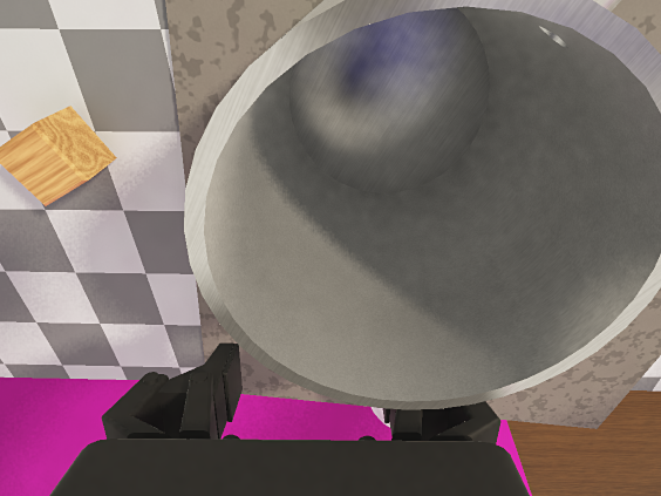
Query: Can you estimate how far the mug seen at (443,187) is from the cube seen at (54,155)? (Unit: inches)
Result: 5.5 in
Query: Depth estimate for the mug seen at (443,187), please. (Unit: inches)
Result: 5.9 in
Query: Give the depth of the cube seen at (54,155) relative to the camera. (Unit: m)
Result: 0.144 m
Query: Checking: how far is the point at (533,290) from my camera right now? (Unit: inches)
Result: 3.5 in
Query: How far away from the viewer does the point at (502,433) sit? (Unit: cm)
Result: 55.6 cm
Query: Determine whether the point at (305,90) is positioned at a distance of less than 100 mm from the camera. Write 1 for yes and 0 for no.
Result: 0
